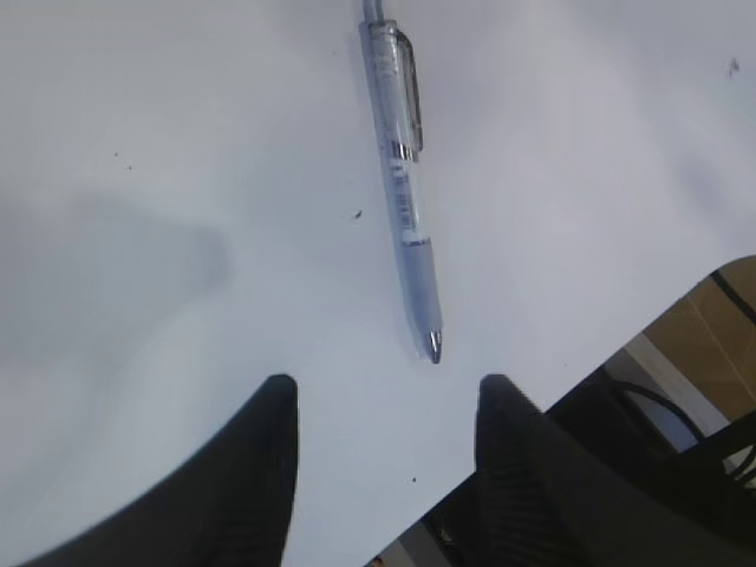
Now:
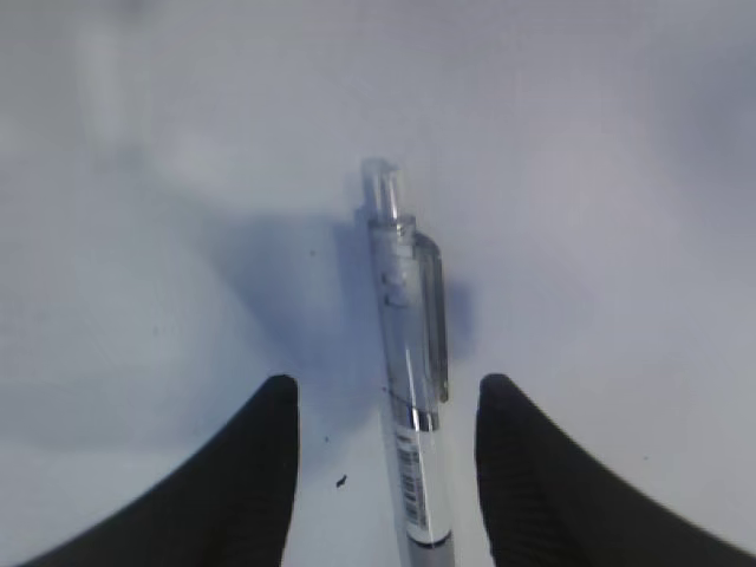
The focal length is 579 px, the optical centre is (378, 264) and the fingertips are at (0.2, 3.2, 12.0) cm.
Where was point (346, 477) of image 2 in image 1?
[361, 211]
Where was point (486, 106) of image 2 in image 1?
out of view
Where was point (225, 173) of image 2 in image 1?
out of view
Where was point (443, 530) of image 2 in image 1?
[426, 233]
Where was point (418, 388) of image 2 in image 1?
[402, 130]
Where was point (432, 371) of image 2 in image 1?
[412, 124]
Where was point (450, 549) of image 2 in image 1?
[431, 249]
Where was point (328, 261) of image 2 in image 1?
[344, 58]
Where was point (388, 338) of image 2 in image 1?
[383, 102]
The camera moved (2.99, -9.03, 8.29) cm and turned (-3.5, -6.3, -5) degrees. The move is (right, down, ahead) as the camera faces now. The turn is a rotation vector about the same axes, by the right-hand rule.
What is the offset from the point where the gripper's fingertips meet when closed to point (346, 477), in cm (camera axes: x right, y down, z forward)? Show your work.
Same point in image 1: (361, 211)
Lens distortion: small
Corrected for the turn = (361, 211) rotated by (3.5, 6.3, 5) degrees = (431, 176)
Shift in y = 176 − 477 = -301 px
Pixels from centre = 176 − 264 = -88 px
Depth = (focal length × move down − pixels from centre × move ahead) ÷ shift = (579 × (-9.03) − (-88) × 8.29) ÷ (-301) = (-5228.37 − (-729.52)) ÷ (-301) = -4498.85 ÷ (-301) = 14.9 cm
Right of the camera = (x − centre x) × depth ÷ focal length = (346 − 378) × 14.9 ÷ 579 = -0.8 cm
Down from the camera = (y − centre y) × depth ÷ focal length = (477 − 264) × 14.9 ÷ 579 = 5.5 cm
From the fingertips = (right, down, depth) − fingertips = (-0.8, 5.5, 14.9) − (0.2, 3.2, 12.0) = (-1.0, 2.3, 2.9) cm
Is that point where the fingertips would close? no
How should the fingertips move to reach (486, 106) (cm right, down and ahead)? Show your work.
Same point in image 1: out of view, so can't triangulate
Depth ≈ 12.4 cm
Right of the camera = (x − centre x) × depth ÷ focal length = (486 − 378) × 12.4 ÷ 579 = 2.3 cm
Down from the camera = (y − centre y) × depth ÷ focal length = (106 − 264) × 12.4 ÷ 579 = -3.4 cm
From the fingertips = (right, down, depth) − fingertips = (2.3, -3.4, 12.4) − (0.2, 3.2, 12.0) = (2.1, -6.6, 0.4) cm
Is that point where the fingertips would close? no
